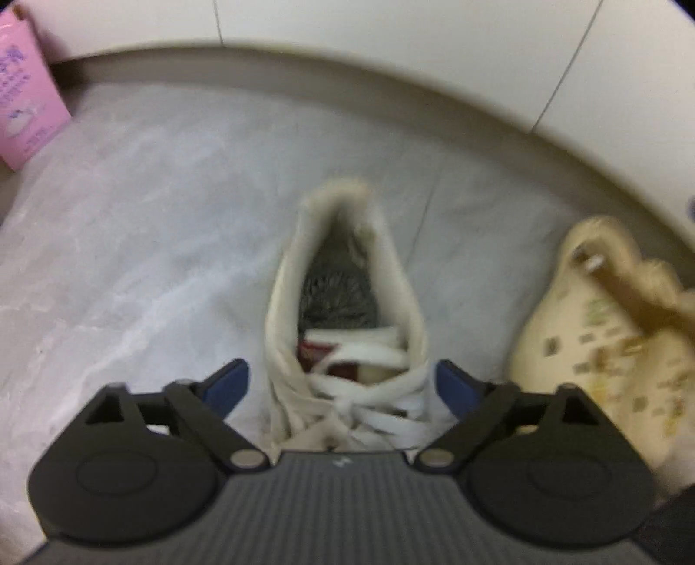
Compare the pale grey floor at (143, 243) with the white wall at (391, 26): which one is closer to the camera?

The white wall, I think.

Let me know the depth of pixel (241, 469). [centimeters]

Approximately 5.6 centimeters.

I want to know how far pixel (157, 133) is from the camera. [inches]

That's 12.9 inches.

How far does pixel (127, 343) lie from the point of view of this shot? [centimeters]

It's about 23.2 centimeters away.

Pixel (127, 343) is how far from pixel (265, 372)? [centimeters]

That's roughly 13.0 centimeters.

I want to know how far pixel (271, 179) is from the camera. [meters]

Estimated at 0.300 meters.

